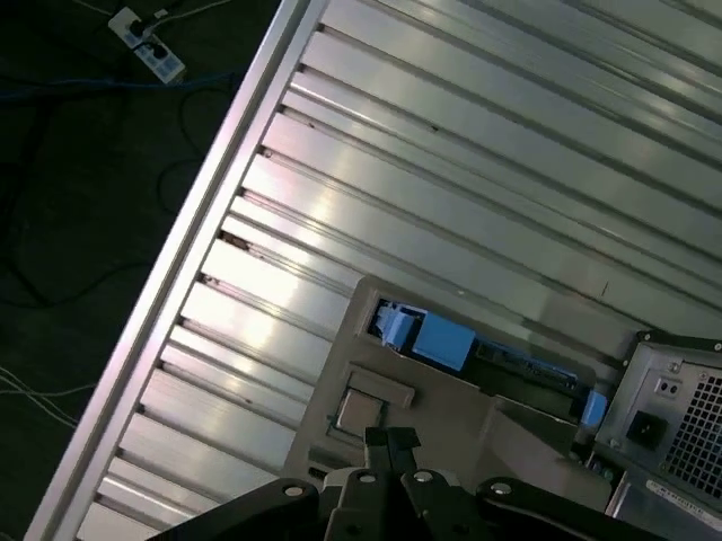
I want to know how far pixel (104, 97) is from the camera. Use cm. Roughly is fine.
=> around 120 cm
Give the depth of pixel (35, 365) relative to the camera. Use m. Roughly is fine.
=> around 1.17 m
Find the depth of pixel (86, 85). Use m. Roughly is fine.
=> around 1.17 m
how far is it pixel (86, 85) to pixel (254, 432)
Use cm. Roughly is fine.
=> around 120 cm
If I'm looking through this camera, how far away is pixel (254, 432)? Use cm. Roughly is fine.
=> around 37 cm
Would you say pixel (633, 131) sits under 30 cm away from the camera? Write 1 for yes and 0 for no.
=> 0
